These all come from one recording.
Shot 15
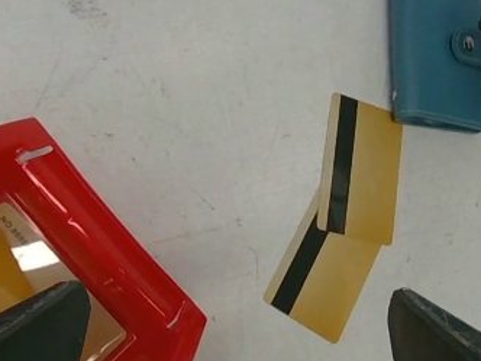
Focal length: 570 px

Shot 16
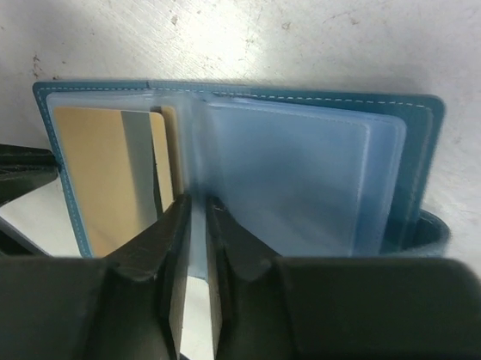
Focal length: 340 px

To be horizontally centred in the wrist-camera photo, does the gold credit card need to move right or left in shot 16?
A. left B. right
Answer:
B
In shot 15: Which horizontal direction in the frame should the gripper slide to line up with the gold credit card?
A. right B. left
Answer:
A
